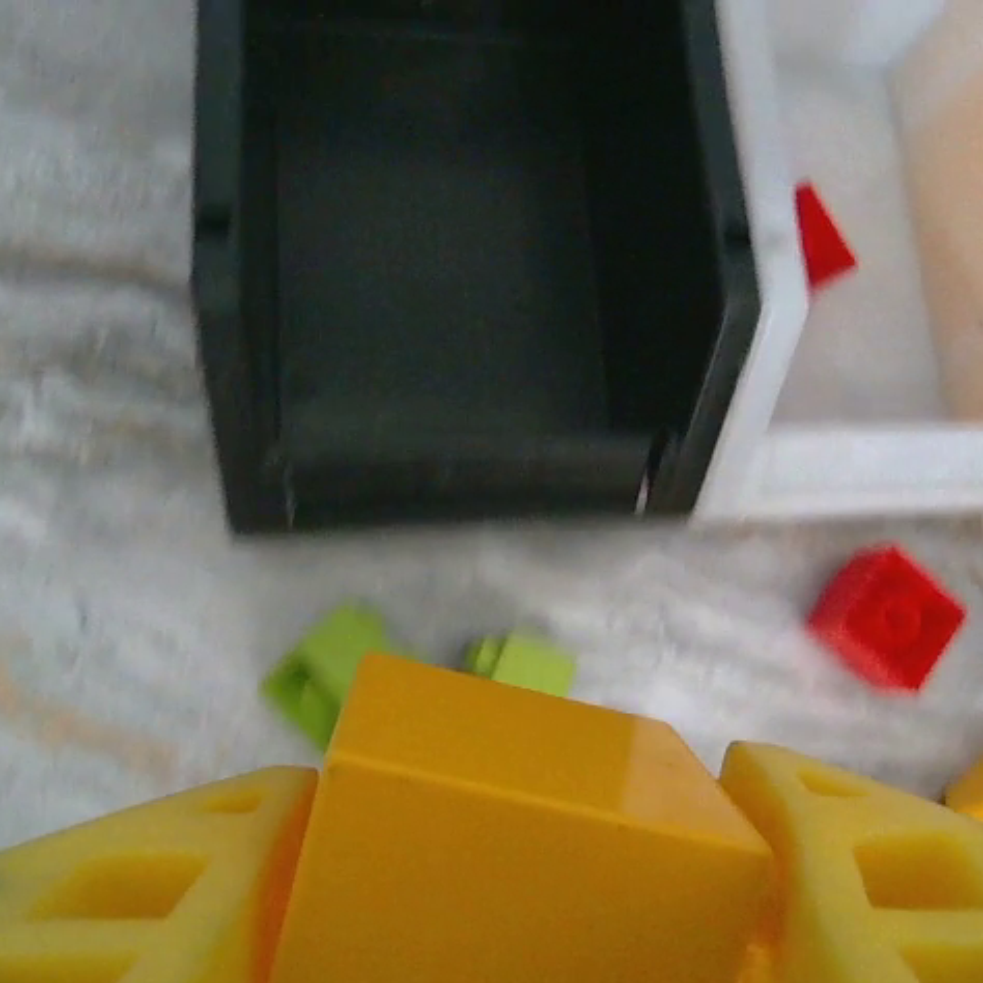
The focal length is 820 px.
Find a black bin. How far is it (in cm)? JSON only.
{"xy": [478, 299], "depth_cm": 25.0}
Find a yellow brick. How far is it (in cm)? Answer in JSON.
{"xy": [511, 838], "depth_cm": 6.4}
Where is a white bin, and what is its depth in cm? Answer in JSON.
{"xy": [971, 135], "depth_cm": 26.4}
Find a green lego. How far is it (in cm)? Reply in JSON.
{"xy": [307, 685], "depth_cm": 20.4}
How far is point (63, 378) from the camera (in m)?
0.224
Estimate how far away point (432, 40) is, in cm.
26.3
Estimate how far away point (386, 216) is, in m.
0.250
